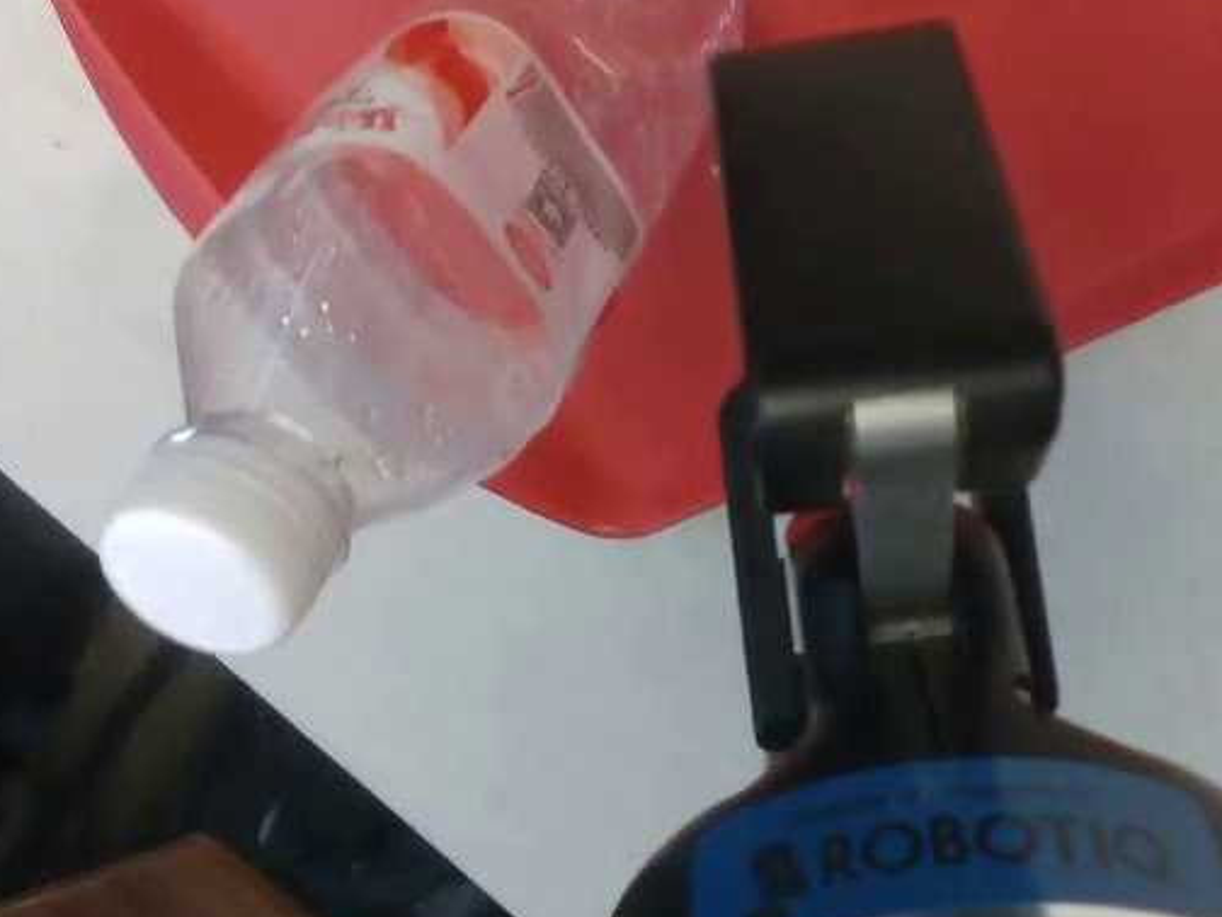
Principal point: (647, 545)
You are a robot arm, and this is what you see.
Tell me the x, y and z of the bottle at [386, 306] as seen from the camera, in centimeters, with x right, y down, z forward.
(-4.2, -3.9, 23.9)
